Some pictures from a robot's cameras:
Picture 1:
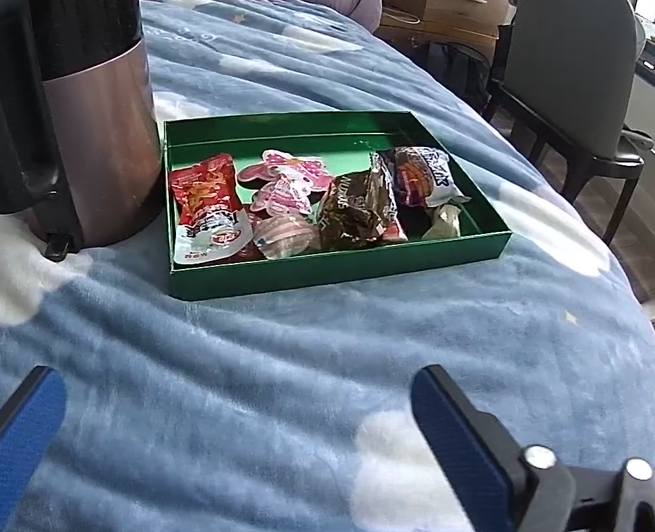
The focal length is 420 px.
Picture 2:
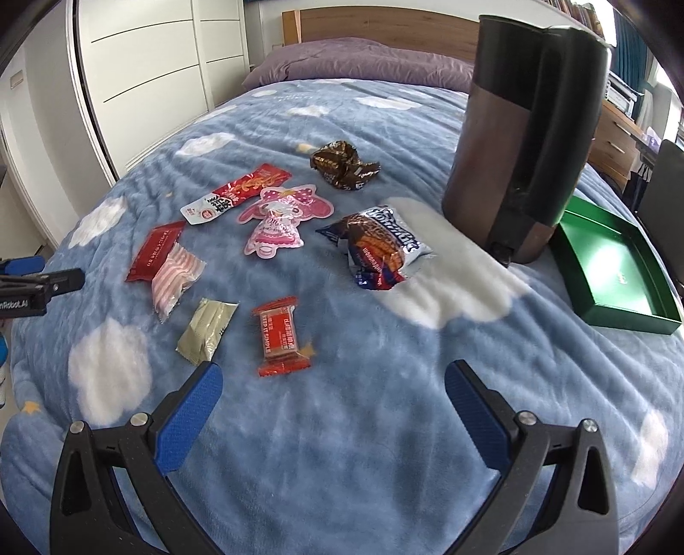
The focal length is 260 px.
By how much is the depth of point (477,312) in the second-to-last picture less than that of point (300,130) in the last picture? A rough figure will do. 11 centimetres.
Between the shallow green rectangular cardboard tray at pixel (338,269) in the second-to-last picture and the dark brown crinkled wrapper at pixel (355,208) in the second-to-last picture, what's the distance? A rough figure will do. 5 centimetres.
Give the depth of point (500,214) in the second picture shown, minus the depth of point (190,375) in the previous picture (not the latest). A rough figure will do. -4 centimetres.
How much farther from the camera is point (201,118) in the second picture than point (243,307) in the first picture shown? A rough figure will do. 41 centimetres.
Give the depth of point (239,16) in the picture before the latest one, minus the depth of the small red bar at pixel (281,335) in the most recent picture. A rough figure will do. 64 centimetres.
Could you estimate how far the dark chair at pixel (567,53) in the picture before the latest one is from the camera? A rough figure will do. 82 centimetres.
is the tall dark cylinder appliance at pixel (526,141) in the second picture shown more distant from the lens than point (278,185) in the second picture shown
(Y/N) N.
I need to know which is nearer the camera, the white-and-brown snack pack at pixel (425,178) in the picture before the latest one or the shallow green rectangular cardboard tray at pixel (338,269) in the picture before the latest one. The shallow green rectangular cardboard tray.
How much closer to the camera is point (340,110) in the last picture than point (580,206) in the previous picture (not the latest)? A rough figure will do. 102 centimetres.
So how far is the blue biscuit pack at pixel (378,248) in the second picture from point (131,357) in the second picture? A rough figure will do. 24 centimetres.
